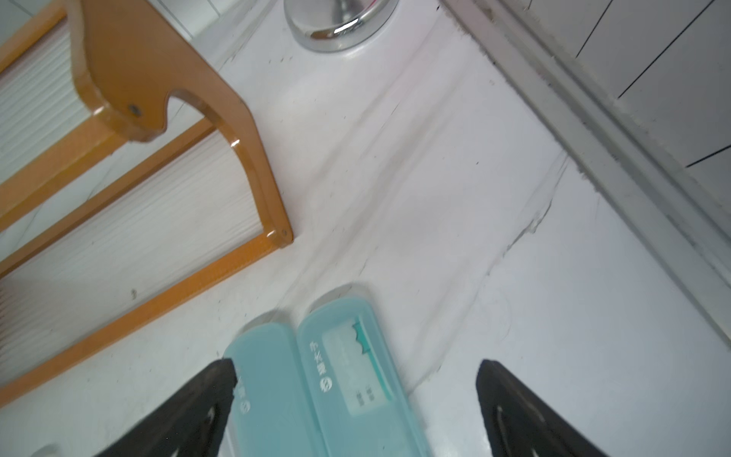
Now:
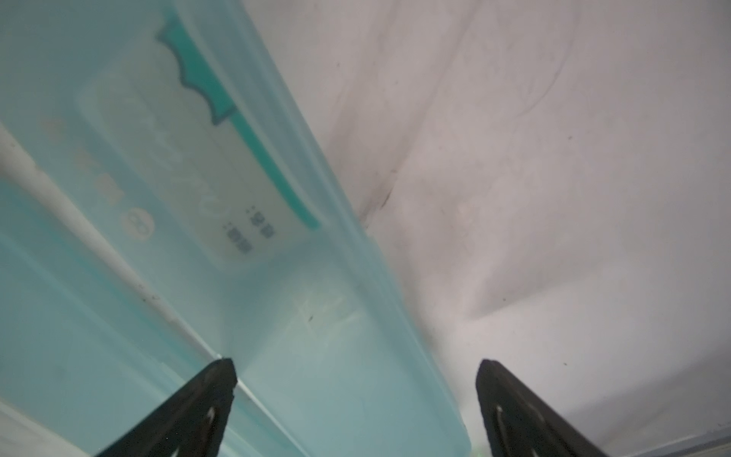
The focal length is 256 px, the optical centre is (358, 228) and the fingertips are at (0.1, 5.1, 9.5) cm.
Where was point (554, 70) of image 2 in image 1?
[506, 328]
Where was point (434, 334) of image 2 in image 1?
out of view
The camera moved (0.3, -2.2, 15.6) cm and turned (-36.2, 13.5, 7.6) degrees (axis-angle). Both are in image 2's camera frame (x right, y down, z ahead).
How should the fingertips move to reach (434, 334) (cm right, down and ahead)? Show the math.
In image 1: out of view, so can't triangulate
Estimated depth ≈ 11.3 cm
Right of the camera ≈ 3.4 cm
Down from the camera ≈ 4.4 cm
From the fingertips = (right, down, depth) - fingertips = (3.4, 4.4, 11.3) - (0.1, 5.1, 9.5) = (3.3, -0.7, 1.8) cm
Between the fingers? no
